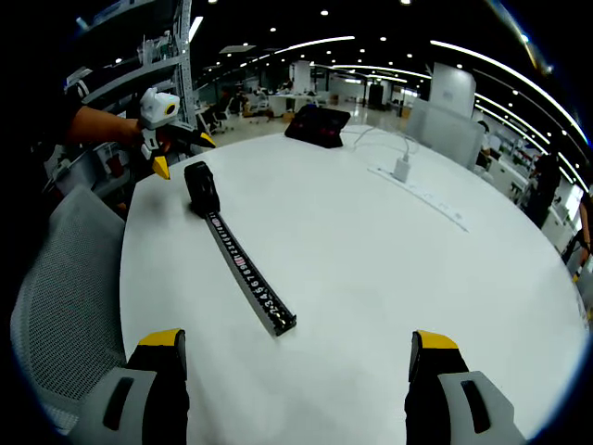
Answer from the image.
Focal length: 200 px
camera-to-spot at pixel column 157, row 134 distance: 27.5 centimetres
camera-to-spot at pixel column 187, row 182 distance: 30.6 centimetres
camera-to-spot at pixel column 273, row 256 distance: 24.5 centimetres
